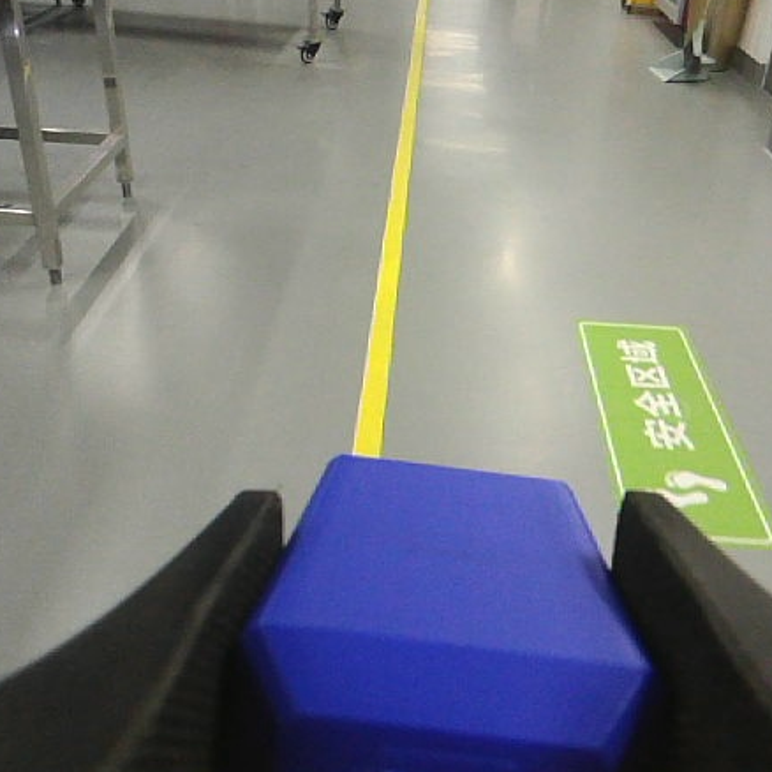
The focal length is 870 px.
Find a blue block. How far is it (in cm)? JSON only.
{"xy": [441, 640], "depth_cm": 10.2}
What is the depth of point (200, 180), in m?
2.782
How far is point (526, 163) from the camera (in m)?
3.150
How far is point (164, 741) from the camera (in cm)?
7.1
